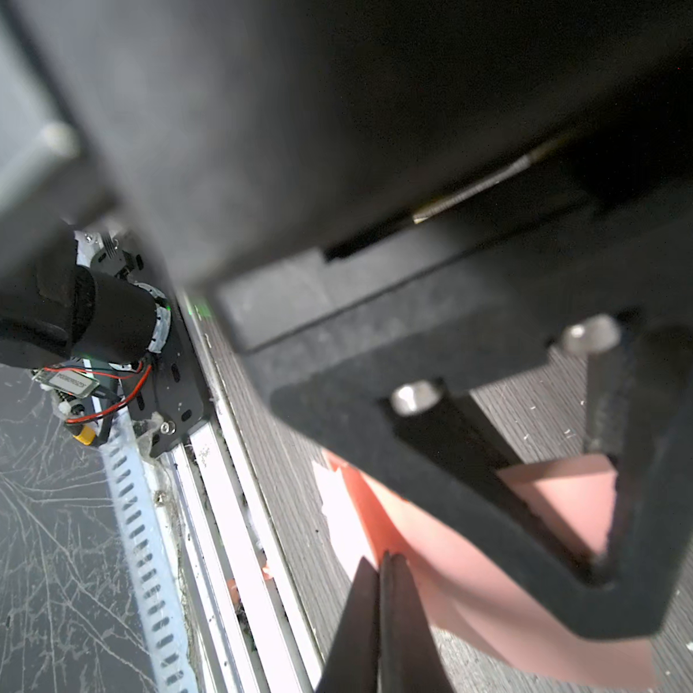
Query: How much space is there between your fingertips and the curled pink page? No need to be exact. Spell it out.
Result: Two centimetres
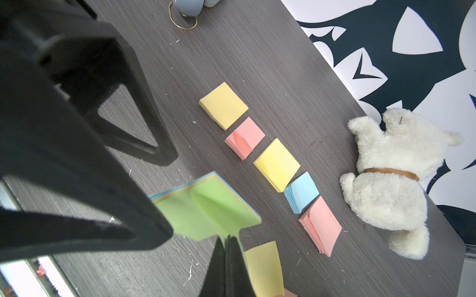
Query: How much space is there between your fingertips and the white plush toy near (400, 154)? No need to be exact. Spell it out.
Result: Forty-one centimetres
